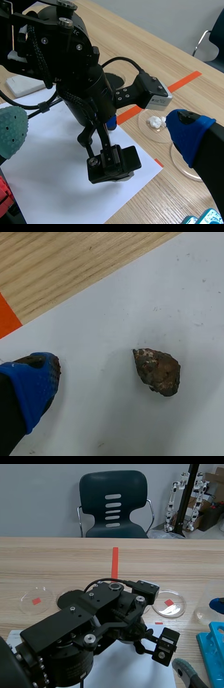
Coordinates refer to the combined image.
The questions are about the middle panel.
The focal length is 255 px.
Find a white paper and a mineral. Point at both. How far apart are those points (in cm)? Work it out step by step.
White paper: pixel (203, 296), depth ~ 12.5 cm
Mineral: pixel (156, 371), depth ~ 10.8 cm
Difference in the image plane ~ 4.4 cm
Depth difference = 12.5 - 10.8 = 1.7 cm
Straight-line distance = sqrt(difference in the image plane**2 + depth difference**2) = sqrt(4.4**2 + 1.7**2) = 4.7 cm
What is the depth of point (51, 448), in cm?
14.0
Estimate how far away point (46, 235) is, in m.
0.112
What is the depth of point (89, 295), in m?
0.120
